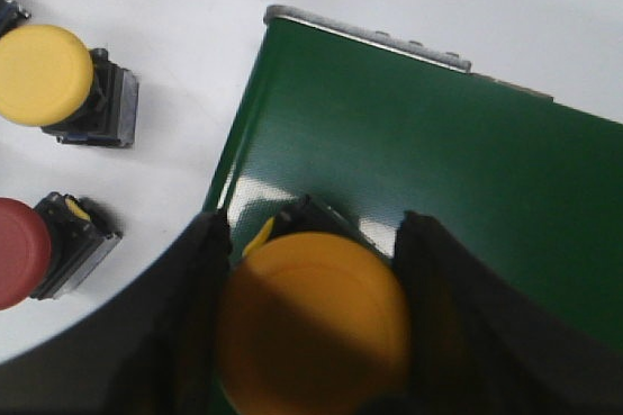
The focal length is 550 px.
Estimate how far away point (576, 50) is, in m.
0.28
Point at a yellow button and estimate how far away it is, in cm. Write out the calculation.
Position in the image: (38, 66)
Edges: (38, 25), (38, 125)
Span in pixels = 125 - 25 = 100 px
Real span ≈ 3.7 cm
Depth = focal length * real span / span in pixels = 550 * 3.7 / 100 = 20.4 cm
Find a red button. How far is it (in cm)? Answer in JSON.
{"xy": [1, 237], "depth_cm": 19.0}
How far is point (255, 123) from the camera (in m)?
0.21
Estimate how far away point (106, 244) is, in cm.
24.5
